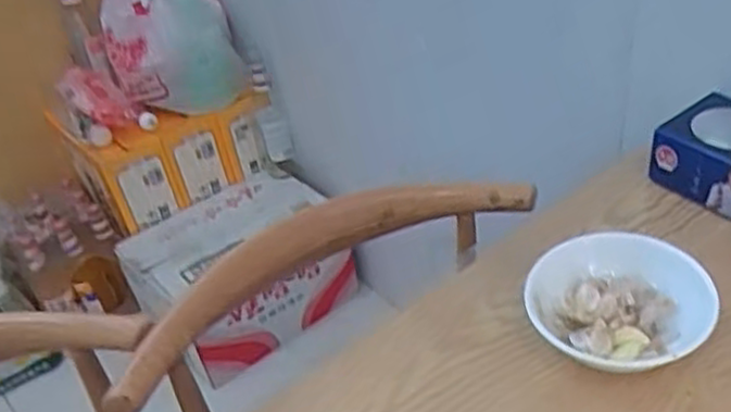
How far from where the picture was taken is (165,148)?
1569 millimetres

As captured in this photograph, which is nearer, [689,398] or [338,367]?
[689,398]

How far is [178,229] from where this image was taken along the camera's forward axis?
5.122 feet

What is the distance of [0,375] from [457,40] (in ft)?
3.595

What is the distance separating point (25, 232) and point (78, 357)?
86.2 centimetres

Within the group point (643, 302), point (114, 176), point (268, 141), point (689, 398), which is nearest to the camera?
point (689, 398)

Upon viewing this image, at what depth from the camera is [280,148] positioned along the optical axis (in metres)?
1.678

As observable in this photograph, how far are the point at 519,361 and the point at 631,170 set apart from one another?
0.270 meters

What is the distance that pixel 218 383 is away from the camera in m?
1.571

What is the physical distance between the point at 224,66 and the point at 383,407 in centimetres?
98.5

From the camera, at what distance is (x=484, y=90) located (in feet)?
5.693

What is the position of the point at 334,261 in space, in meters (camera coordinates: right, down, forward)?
(-0.060, 0.109, 1.572)

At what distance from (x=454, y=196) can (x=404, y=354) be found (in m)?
0.253

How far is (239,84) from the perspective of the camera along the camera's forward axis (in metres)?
1.524

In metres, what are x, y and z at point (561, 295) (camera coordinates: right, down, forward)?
(0.163, 0.074, 0.651)

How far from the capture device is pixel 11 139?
5.160 feet

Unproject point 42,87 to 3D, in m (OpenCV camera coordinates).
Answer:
(-0.575, -0.211, 1.515)

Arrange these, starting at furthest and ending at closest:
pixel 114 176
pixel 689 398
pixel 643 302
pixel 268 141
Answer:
pixel 268 141
pixel 114 176
pixel 643 302
pixel 689 398

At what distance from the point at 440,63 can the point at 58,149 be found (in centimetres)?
76.1

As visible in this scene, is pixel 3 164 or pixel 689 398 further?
pixel 3 164

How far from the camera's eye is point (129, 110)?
1.524 metres

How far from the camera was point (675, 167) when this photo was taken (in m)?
0.754

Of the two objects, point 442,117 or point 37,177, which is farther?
point 442,117
